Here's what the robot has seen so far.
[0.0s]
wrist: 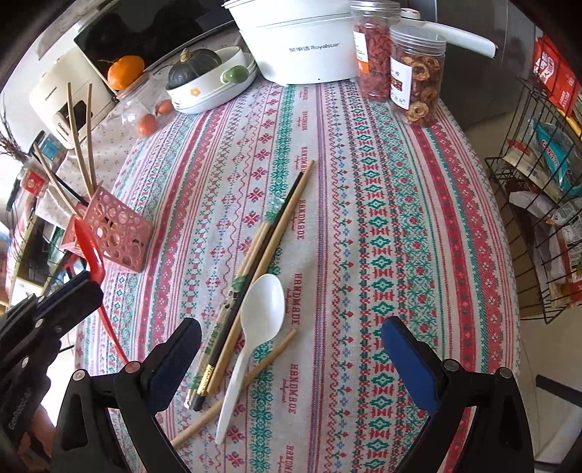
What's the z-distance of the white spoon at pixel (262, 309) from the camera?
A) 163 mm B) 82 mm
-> A
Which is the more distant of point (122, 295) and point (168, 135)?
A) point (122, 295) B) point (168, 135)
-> B
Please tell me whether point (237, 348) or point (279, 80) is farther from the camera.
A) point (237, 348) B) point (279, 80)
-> B
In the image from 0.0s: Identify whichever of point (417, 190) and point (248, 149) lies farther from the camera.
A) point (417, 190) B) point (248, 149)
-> B
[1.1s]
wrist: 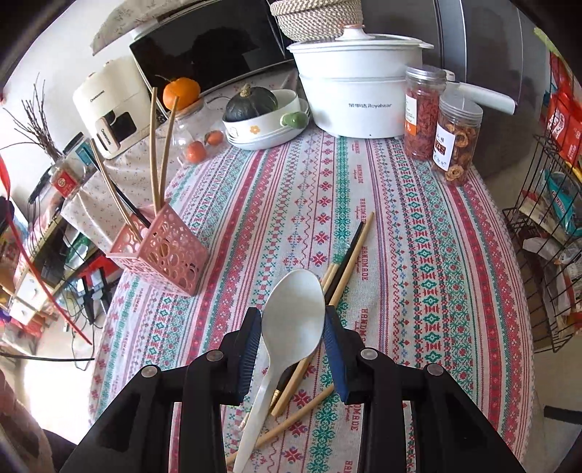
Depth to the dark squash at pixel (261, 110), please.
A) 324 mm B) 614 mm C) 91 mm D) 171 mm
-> A
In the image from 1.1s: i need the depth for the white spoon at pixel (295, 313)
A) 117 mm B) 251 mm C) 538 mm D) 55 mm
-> A
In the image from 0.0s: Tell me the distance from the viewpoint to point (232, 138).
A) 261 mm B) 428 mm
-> A
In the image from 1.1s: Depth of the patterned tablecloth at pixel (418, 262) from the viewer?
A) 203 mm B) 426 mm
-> A
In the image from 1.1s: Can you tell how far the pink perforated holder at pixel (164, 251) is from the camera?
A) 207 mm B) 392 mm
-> A
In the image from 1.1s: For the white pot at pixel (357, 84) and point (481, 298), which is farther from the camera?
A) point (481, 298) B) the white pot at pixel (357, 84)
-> B
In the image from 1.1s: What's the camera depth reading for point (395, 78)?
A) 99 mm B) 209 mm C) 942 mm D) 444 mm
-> B
